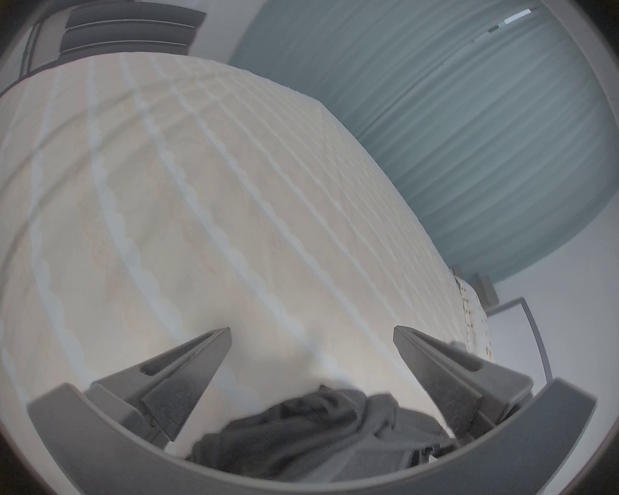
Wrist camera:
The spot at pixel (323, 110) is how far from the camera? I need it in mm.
~794 millimeters
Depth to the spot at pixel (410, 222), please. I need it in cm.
~74.0 centimeters
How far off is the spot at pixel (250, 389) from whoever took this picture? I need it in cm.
~11.1 centimeters
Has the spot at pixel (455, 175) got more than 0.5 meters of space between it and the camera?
yes
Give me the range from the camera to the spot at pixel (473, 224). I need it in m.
~1.026 meters
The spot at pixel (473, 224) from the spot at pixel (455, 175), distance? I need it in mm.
~407 millimeters
